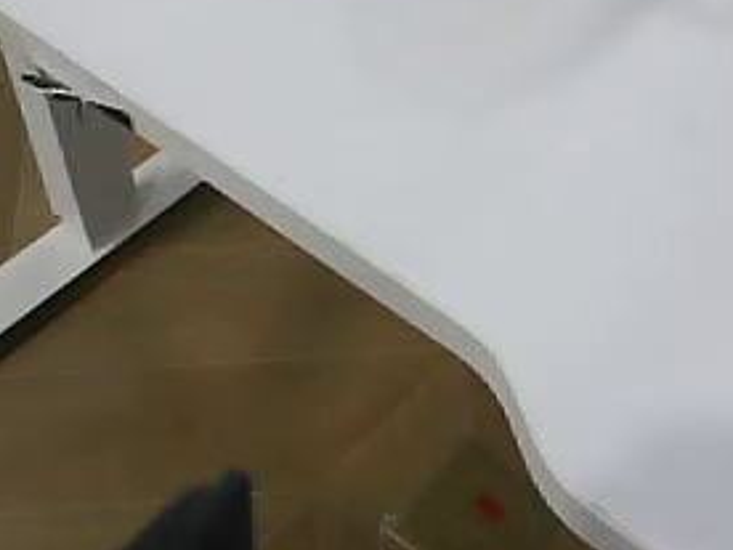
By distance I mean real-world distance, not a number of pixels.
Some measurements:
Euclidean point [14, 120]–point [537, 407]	4.2 feet.
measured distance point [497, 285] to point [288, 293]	3.2 feet.
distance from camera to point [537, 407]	1.2 feet.
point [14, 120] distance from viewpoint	5.0 feet.
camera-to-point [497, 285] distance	1.3 feet.
